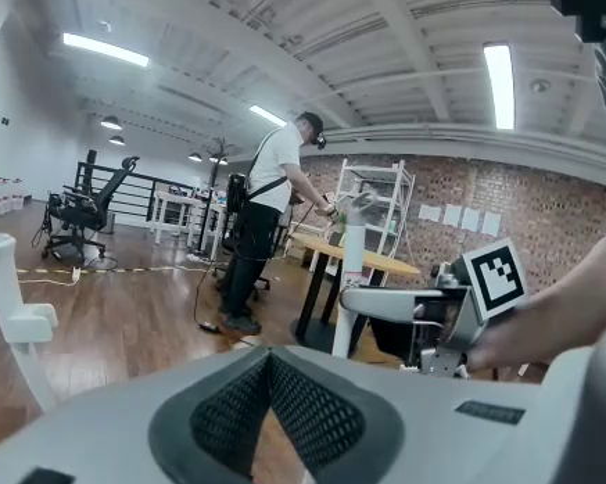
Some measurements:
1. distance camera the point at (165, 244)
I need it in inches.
123.0 in
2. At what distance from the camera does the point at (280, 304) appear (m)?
2.373 m
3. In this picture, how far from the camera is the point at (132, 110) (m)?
4.105 m
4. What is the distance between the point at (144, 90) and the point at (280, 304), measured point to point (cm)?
572.2 cm
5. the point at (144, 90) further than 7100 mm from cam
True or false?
false
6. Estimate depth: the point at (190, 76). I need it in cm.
329.8 cm
